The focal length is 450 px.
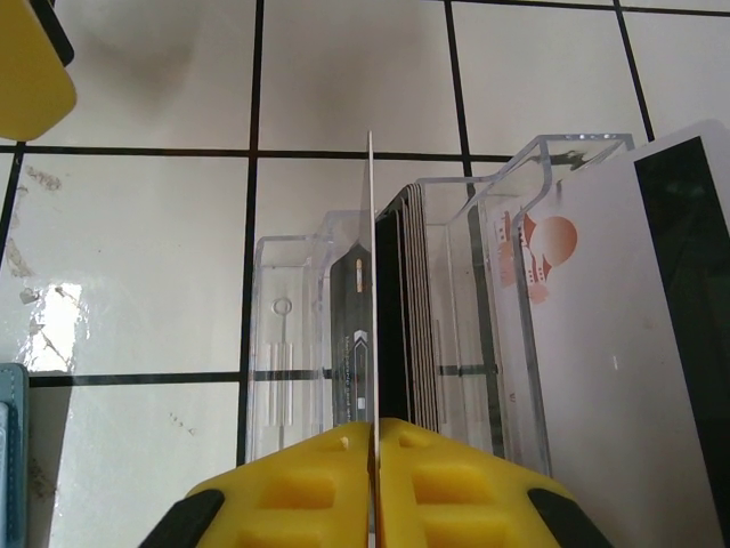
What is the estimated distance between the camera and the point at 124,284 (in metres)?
0.182

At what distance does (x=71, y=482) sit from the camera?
0.160 m

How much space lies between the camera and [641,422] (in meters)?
0.089

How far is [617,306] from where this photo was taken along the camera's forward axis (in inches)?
3.81

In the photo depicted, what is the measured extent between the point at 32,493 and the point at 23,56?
0.151m

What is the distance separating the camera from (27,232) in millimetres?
184

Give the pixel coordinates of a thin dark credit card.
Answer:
[371,287]

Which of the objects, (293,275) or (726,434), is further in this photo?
(293,275)

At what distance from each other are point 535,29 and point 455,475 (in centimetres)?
25.4

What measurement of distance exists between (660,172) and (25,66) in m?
0.125

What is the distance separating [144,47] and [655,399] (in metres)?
0.248

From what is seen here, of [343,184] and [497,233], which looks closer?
[497,233]

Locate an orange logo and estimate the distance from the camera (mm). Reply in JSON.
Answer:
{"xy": [554, 241], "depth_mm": 110}

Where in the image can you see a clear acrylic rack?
(286,331)

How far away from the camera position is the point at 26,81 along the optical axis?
0.081m

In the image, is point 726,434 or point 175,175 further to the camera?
point 175,175

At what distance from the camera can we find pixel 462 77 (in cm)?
22.9

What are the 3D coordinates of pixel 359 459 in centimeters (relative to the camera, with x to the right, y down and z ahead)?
(-0.1, 2.9, 7.3)

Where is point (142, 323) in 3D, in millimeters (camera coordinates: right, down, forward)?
(-88, 18, 178)

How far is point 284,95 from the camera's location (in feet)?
0.707
